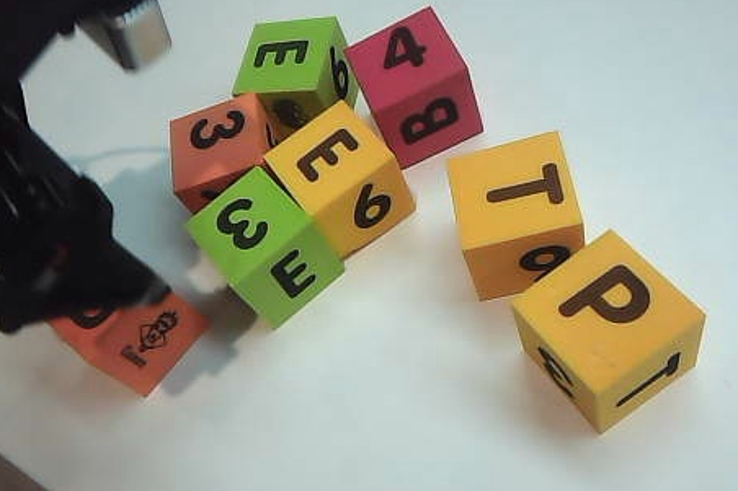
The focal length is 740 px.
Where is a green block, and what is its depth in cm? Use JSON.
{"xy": [263, 243], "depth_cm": 35.1}
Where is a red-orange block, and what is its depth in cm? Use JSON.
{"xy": [221, 141], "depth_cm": 39.1}
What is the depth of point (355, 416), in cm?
35.0
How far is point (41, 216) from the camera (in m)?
0.25
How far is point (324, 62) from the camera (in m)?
0.40
